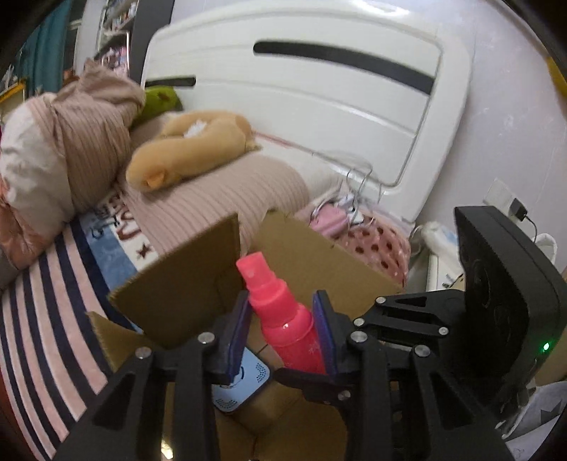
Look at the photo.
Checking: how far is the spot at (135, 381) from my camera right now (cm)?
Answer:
5.1 cm
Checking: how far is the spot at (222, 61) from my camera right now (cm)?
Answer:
55.4 cm
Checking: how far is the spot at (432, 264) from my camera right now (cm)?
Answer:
47.1 cm
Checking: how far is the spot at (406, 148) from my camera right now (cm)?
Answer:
42.5 cm
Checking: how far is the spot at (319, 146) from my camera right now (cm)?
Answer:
54.5 cm
